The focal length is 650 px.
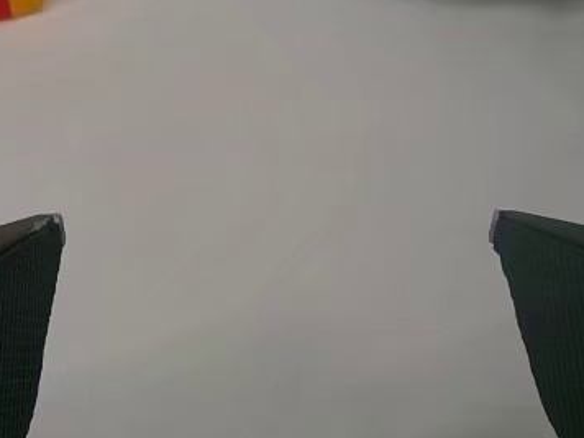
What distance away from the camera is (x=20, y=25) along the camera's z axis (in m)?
0.26

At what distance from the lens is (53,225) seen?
3.76 inches

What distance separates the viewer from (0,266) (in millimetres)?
74

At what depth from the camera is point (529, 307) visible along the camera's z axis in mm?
97

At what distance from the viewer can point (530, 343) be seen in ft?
0.32
